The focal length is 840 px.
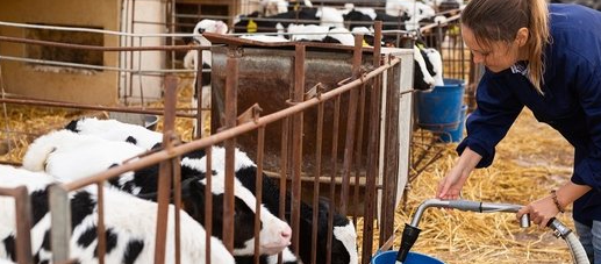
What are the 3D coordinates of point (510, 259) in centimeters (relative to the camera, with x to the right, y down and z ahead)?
(148, 90, 590)

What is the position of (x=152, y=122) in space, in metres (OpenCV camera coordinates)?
(-1.20, -0.08, 6.91)

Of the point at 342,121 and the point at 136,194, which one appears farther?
the point at 342,121

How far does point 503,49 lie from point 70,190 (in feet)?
6.14

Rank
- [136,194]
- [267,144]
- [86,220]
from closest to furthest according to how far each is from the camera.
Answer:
[86,220]
[136,194]
[267,144]

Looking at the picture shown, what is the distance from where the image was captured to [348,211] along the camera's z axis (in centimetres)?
510

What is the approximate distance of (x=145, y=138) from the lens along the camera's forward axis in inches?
192

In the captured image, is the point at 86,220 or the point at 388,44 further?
the point at 388,44

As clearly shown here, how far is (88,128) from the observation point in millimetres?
5106

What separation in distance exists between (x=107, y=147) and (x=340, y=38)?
4540 mm

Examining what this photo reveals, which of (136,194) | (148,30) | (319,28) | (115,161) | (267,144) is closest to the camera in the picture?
(136,194)

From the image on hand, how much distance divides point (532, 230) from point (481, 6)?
150 inches

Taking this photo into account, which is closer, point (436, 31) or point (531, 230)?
point (531, 230)

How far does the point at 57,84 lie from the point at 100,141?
6.79 metres

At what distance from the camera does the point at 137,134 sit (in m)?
4.95

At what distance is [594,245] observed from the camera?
146 inches

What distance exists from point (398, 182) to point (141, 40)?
6538mm

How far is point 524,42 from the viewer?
3.18 meters

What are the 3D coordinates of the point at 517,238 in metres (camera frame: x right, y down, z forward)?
(1.65, 0.81, 6.39)

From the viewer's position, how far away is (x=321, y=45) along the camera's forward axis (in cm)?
475

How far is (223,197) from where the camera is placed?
303 cm

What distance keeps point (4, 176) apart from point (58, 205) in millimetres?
1813

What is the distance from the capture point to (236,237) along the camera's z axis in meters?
3.28
